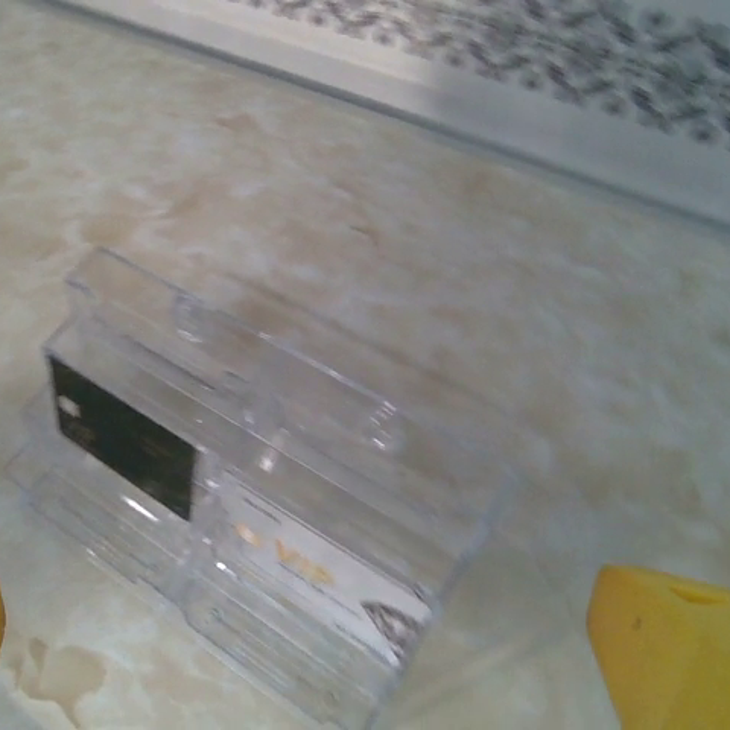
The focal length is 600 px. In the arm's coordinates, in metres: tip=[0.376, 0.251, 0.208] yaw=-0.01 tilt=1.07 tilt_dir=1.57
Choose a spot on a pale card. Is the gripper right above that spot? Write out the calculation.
Pale card: pixel (324, 571)
Going straight down, the gripper lands at: (307, 719)
Offset right in the image ~ 0.008 m
Offset up in the image ~ 0.044 m
Image right, in the arm's axes = (cos(yaw), sin(yaw)) = (cos(-0.01), sin(-0.01)) = (1.000, -0.010)
Image up, in the arm's axes = (-sin(yaw), cos(yaw)) = (0.010, 1.000)
Move = offset right * image right + offset up * image up = 0.008 * (1.000, -0.010) + 0.044 * (0.010, 1.000) = (0.008, 0.044) m
Target = tip + move = (0.376, 0.251) + (0.008, 0.044) = (0.384, 0.295) m
Length of the move = sqrt(0.008**2 + 0.044**2) = 0.045 m
Lined up (within 0.02 m)? 0.045 >= 0.02, so no
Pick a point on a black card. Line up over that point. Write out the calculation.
Black card: pixel (123, 431)
Going straight down, the gripper lands at: (307, 719)
Offset right in the image ~ -0.078 m
Offset up in the image ~ 0.105 m
Image right, in the arm's axes = (cos(yaw), sin(yaw)) = (cos(-0.01), sin(-0.01)) = (1.000, -0.010)
Image up, in the arm's axes = (-sin(yaw), cos(yaw)) = (0.010, 1.000)
Move = offset right * image right + offset up * image up = -0.078 * (1.000, -0.010) + 0.105 * (0.010, 1.000) = (-0.077, 0.106) m
Target = tip + move = (0.376, 0.251) + (-0.077, 0.106) = (0.299, 0.357) m
Length of the move = sqrt((-0.077)**2 + 0.106**2) = 0.131 m
Lined up before the move (within 0.02 m)? 0.131 >= 0.02, so no
